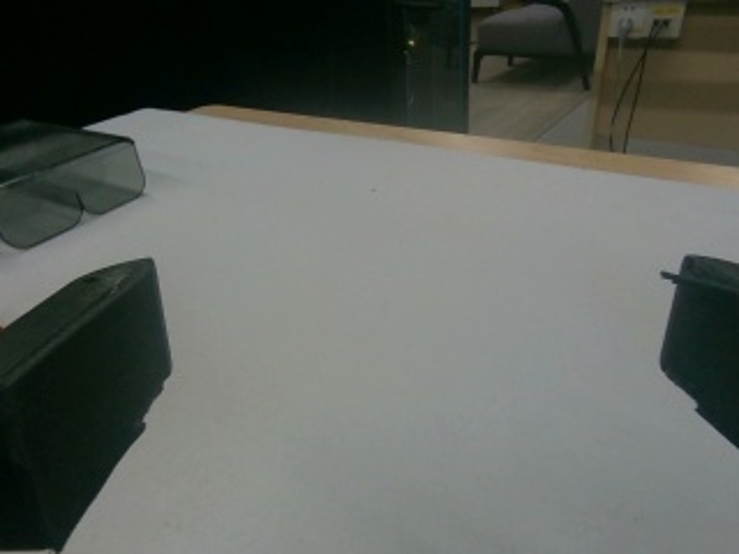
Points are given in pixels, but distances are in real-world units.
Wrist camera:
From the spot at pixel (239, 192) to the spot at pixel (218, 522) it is 12.0 in.
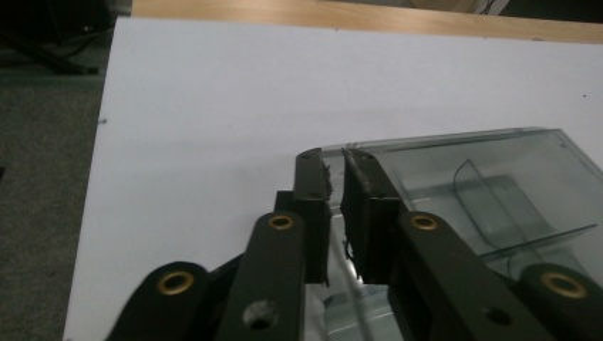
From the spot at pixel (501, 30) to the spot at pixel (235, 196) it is 19.3 in.
